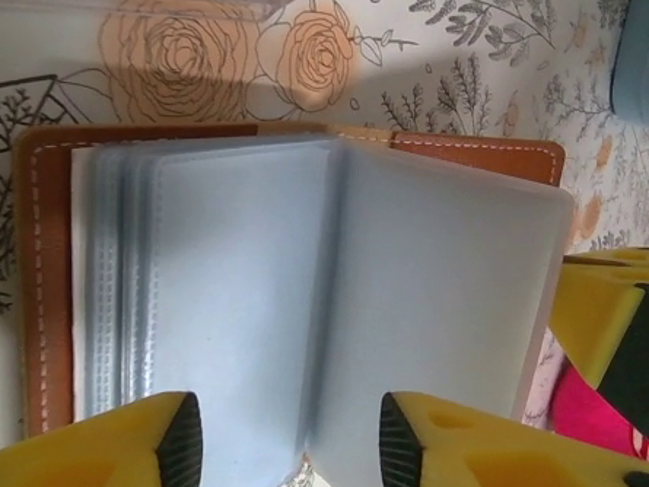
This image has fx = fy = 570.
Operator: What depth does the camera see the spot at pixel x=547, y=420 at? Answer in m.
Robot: 0.389m
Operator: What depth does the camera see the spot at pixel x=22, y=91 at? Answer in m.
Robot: 0.096m
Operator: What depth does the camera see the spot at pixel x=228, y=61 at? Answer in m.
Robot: 0.127m
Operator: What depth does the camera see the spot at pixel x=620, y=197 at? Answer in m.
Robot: 0.384m
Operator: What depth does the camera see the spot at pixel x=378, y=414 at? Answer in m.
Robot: 0.149m
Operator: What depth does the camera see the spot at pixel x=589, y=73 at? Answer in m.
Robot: 0.290m
